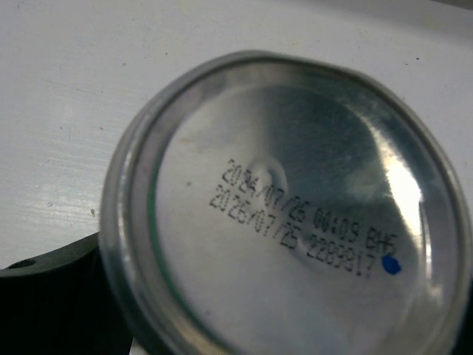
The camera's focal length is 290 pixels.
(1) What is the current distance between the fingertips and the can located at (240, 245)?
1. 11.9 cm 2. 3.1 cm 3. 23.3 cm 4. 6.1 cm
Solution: 2
